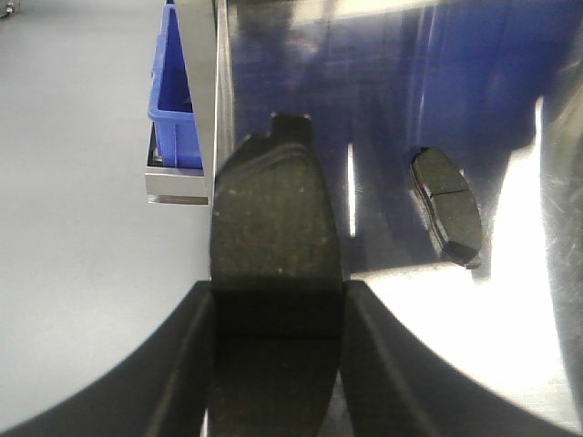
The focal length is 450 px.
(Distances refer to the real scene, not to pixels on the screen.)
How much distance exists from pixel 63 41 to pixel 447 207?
1832 mm

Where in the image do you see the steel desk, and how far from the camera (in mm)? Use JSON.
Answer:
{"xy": [510, 364], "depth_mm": 284}

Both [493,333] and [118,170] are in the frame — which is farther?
[118,170]

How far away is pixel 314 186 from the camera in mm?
112

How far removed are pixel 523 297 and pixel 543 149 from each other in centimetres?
15.5

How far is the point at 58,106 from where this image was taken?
1.573m

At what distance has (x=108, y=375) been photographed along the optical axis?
0.256 ft

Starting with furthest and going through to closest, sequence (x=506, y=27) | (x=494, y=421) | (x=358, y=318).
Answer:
(x=506, y=27), (x=358, y=318), (x=494, y=421)

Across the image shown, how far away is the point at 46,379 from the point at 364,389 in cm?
116.9

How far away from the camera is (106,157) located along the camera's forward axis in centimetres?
144.7

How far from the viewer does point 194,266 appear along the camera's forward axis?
1.230 m

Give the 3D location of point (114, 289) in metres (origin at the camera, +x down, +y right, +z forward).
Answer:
(0.235, -0.425, 1.187)

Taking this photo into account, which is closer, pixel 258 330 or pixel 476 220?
pixel 258 330

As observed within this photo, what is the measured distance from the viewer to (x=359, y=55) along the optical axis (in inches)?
18.75

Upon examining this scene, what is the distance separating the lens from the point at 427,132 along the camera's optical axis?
41.3 centimetres

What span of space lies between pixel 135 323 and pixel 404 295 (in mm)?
968

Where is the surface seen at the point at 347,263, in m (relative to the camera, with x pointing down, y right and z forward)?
(0.045, 0.050, 0.320)

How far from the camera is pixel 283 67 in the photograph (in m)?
0.466
